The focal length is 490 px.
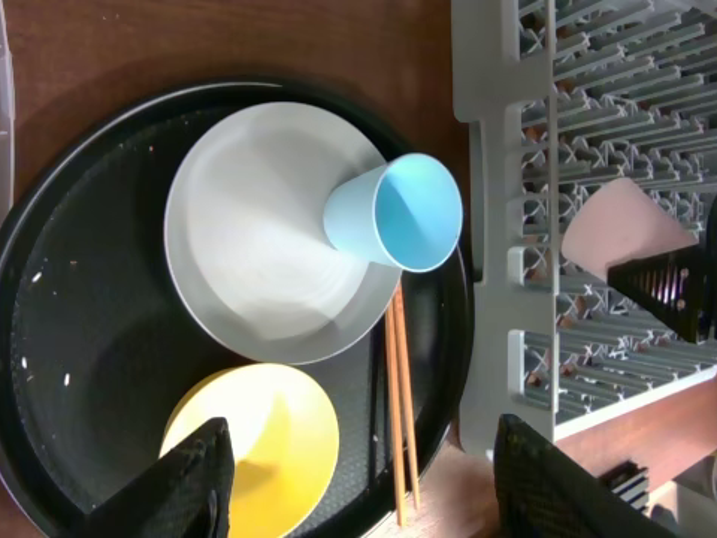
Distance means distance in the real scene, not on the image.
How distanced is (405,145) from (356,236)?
0.376 ft

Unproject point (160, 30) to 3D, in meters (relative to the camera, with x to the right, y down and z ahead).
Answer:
(-0.132, -0.158, 0.322)

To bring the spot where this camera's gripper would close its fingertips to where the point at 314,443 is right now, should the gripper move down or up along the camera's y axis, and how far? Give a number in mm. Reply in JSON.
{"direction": "down", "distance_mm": 90}

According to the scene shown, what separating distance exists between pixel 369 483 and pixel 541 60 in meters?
0.37

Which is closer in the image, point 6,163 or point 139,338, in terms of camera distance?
point 6,163

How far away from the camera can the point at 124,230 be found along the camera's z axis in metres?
0.31

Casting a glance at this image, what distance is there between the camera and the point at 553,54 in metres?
0.37

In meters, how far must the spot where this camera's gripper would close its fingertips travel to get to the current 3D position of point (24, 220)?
0.26

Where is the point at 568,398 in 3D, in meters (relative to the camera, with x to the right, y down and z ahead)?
(0.221, 0.136, 0.505)

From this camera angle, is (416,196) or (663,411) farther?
(663,411)

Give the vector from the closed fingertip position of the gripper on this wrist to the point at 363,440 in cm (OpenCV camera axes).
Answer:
(0.4, 11.0, 31.4)

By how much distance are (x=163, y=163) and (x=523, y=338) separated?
315mm

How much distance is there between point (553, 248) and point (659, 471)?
1.621 ft

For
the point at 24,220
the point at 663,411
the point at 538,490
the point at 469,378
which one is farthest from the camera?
the point at 663,411

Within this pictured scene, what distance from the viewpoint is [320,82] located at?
1.263ft

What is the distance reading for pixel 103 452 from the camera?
30.6 centimetres

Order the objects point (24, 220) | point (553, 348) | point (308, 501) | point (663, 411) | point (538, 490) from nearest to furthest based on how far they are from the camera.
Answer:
point (538, 490) → point (24, 220) → point (308, 501) → point (553, 348) → point (663, 411)

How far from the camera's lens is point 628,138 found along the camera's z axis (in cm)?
55.9

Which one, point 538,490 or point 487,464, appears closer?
point 538,490

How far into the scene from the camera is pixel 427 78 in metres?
0.44

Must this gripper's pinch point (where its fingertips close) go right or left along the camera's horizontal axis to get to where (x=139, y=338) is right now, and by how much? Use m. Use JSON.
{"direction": "left", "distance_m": 0.143}

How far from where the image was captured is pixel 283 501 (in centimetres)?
33.8

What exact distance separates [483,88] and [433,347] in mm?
234

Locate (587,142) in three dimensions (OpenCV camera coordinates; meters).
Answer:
(0.265, -0.146, 0.554)

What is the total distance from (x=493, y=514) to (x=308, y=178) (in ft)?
1.28

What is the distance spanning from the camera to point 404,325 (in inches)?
16.25

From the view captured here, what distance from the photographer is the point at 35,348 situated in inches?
11.27
